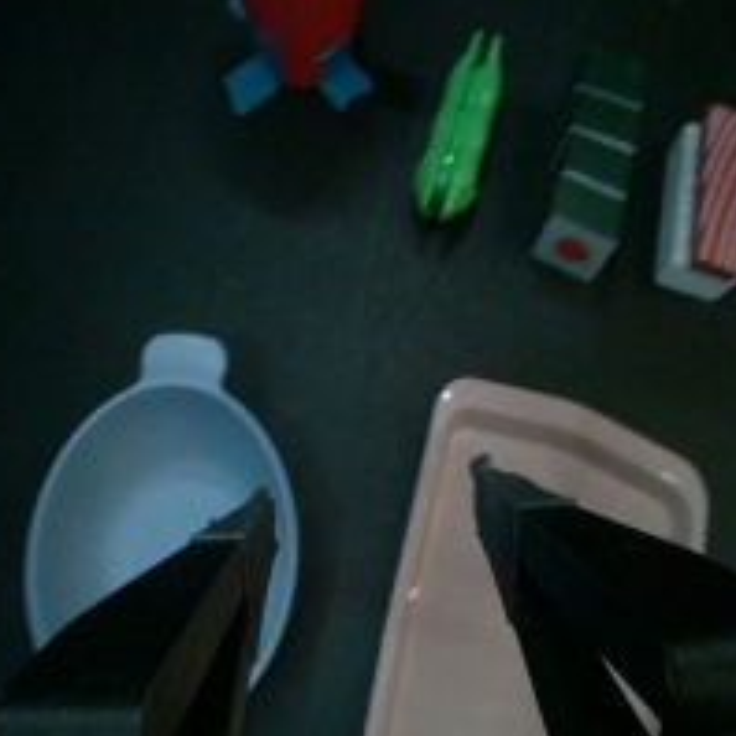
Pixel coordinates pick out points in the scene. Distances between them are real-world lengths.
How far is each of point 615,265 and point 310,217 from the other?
7.33 inches

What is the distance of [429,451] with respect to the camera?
0.32 metres

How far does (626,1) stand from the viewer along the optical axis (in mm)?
403

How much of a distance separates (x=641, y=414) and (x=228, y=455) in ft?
0.76

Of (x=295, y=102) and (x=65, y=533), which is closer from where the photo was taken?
(x=65, y=533)

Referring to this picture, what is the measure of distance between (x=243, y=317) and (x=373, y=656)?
16.1cm

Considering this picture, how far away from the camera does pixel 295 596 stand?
1.007 feet

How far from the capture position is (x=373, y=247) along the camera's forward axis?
0.35 metres

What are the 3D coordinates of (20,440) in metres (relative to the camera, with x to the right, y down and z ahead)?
(-0.195, 0.031, 0.322)

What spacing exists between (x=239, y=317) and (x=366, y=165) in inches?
4.18

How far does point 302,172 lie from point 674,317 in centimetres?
23.4

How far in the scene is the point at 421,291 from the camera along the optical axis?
0.35 meters

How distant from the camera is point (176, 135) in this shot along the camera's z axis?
36.9cm

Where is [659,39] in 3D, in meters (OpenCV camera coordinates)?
(0.195, -0.165, 0.397)

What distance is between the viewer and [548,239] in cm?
33.8

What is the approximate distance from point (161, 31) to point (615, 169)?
289 mm

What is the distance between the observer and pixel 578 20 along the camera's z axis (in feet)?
1.31

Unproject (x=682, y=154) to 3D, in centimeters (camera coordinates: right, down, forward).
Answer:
(18.6, -9.5, 34.8)

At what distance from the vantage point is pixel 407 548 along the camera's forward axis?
1.014 feet

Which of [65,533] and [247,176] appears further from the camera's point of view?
[247,176]
